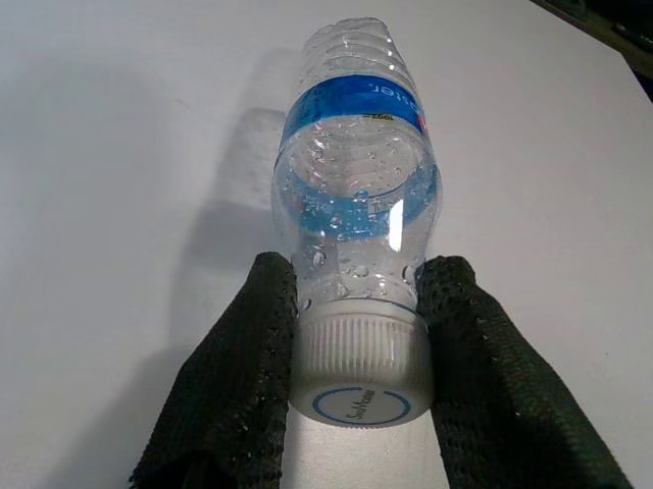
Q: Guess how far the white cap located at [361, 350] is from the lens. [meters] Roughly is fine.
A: Roughly 0.08 meters
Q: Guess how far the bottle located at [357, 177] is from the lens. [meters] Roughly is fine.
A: Roughly 0.11 meters
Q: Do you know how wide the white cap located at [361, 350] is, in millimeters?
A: Roughly 27 millimeters
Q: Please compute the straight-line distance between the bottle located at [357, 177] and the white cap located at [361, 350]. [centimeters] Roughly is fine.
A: Roughly 5 centimeters
